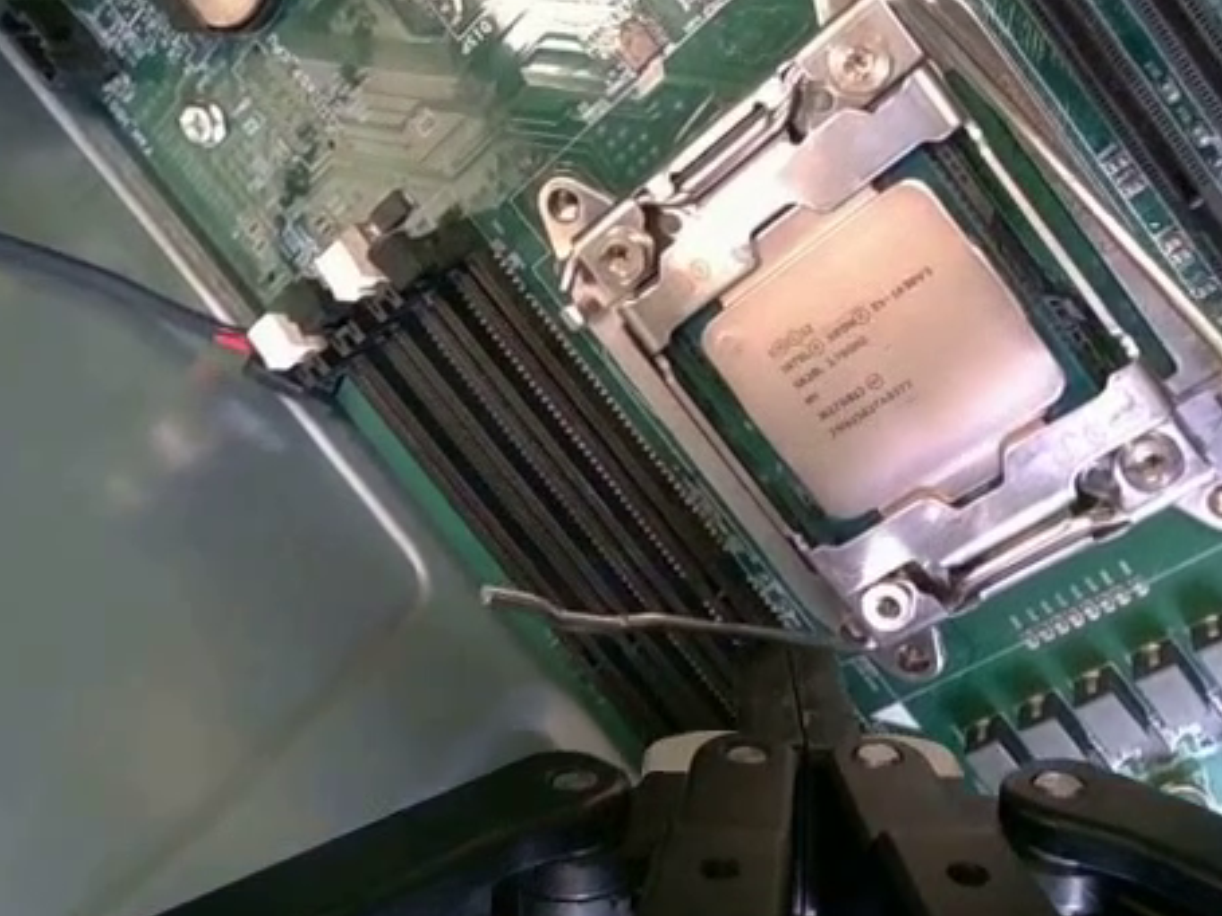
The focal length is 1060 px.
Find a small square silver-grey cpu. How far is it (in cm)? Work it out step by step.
Pixel: (890, 347)
Edges: (795, 245), (971, 469)
Size in pixels = sqrt((971 - 795)^2 + (469 - 245)^2) = 285 px
Physical size ≈ 4.2 cm
Depth = focal length * physical size / size in pixels = 1060 * 4.2 / 285 = 15.6 cm
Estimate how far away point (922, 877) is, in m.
0.08
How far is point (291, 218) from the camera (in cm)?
19.0
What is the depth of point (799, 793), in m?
0.11
